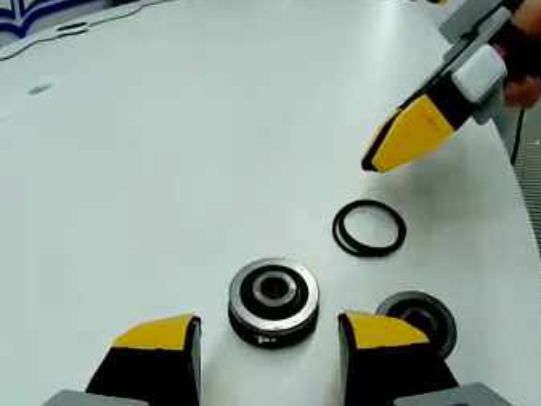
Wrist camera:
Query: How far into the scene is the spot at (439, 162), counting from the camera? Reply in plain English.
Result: From the viewpoint of this photo, the spot at (439, 162) is 10.6 in away.
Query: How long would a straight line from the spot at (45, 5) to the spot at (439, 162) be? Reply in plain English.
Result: The real-world distance between the spot at (45, 5) and the spot at (439, 162) is approximately 98.8 in.
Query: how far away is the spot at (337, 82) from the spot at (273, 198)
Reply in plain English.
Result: Measured in 3D, the distance from the spot at (273, 198) to the spot at (337, 82) is 9.4 in.
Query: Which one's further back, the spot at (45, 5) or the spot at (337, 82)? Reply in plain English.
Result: Comparing how far the spot at (45, 5) and the spot at (337, 82) are from the camera, the farther is the spot at (45, 5).
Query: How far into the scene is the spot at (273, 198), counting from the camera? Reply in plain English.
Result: The spot at (273, 198) lies at roughly 9.2 in from the camera.
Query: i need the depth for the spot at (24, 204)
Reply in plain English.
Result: The photo places the spot at (24, 204) at a depth of 8.5 in.
